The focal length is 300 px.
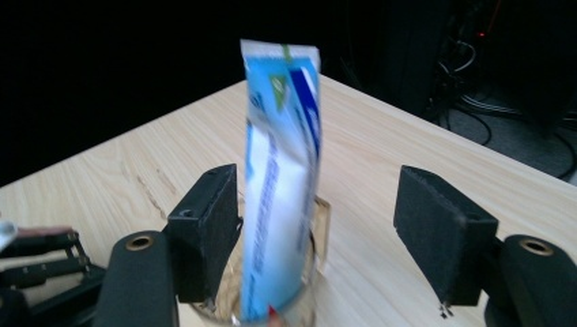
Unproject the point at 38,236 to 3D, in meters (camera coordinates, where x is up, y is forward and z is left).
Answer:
(-0.055, 0.220, 0.187)

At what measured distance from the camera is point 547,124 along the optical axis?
1.218 m

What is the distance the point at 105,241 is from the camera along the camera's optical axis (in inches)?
11.84

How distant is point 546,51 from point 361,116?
51.09 inches

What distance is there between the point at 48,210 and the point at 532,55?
67.57 inches

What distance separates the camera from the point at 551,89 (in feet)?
3.901

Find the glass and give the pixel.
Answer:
(323,222)

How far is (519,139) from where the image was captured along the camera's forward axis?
1.319 metres

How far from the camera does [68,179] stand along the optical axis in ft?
1.236

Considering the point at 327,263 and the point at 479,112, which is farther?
the point at 479,112

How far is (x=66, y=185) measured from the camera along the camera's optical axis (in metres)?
0.368

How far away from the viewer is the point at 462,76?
1435mm

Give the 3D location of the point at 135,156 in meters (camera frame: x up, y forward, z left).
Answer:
(0.010, 0.397, 0.206)

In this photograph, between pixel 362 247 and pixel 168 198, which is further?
pixel 168 198

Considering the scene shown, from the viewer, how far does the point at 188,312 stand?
242mm

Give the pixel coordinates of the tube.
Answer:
[282,169]

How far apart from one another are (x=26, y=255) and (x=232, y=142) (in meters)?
0.237

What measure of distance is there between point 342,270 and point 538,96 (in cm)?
148.5
